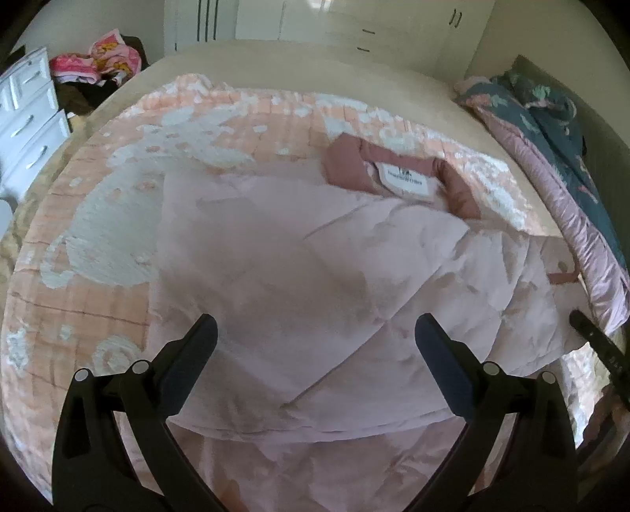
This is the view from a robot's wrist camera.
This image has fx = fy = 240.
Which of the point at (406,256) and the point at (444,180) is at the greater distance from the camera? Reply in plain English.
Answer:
Seen from the camera, of the point at (406,256) and the point at (444,180) the further one is the point at (444,180).
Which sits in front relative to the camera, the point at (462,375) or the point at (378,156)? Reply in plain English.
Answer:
Out of the point at (462,375) and the point at (378,156), closest to the camera is the point at (462,375).
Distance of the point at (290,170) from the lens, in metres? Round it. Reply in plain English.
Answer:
The depth of the point at (290,170) is 0.26 m.
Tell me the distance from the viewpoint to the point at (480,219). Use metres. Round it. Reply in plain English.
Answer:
The camera depth at the point at (480,219) is 0.27 m.
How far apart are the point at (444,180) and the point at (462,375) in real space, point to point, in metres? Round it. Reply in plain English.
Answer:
The Euclidean distance from the point at (444,180) to the point at (462,375) measures 0.33 m.
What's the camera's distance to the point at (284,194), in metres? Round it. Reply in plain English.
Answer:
The camera depth at the point at (284,194) is 0.17 m.
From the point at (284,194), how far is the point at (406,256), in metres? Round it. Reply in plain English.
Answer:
In the real scene, the point at (284,194) and the point at (406,256) are separated by 0.10 m, point to point.
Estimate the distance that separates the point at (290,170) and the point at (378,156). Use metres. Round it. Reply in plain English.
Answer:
Between the point at (290,170) and the point at (378,156), the distance is 0.13 m.
